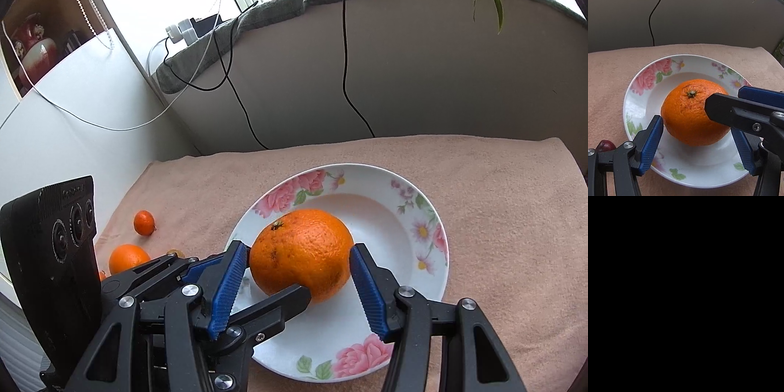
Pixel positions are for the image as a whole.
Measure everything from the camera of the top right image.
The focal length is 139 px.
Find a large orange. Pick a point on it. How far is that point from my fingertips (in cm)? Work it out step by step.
Where the fingertips would meet: pixel (696, 117), depth ≈ 13.1 cm
Large orange: pixel (694, 112), depth ≈ 11.0 cm
Ahead = object depth - fingertip depth = 11.0 - 13.1 = -2.1 cm
Right of the fingertips ≈ -0.2 cm
Down from the fingertips ≈ -1.0 cm
Total distance = sqrt(ahead^2 + right^2 + down^2) = sqrt((-2.1)^2 + (-0.2)^2 + (-1.0)^2) = 2.3 cm
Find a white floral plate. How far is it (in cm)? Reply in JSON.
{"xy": [646, 78], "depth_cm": 16.5}
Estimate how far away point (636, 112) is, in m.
0.133
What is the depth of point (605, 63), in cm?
19.3
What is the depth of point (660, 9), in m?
0.328
